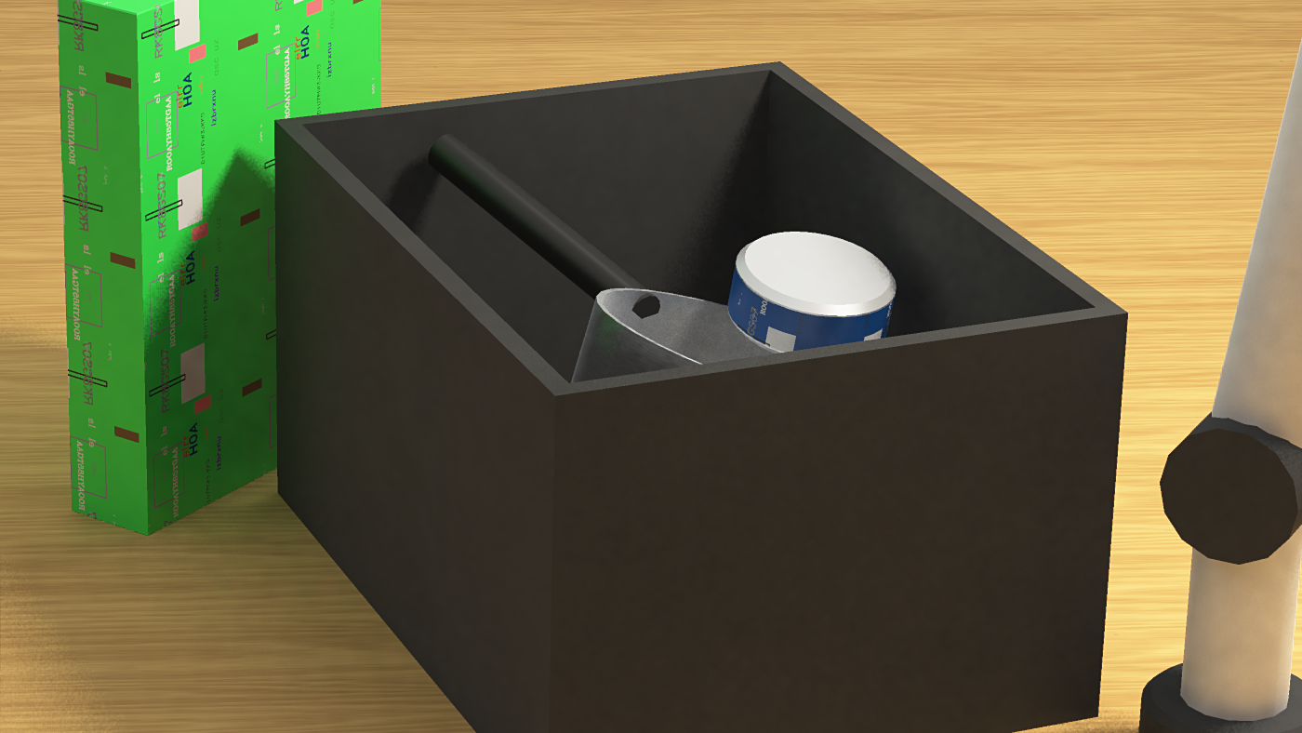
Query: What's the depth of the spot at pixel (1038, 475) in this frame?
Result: Approx. 209 cm
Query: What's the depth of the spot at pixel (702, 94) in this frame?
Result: Approx. 239 cm
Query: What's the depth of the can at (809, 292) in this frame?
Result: Approx. 221 cm
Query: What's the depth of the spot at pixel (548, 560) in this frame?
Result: Approx. 200 cm
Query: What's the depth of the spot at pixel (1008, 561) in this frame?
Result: Approx. 210 cm
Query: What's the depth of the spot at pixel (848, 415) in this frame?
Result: Approx. 203 cm
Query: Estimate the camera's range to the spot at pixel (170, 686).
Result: Approx. 216 cm
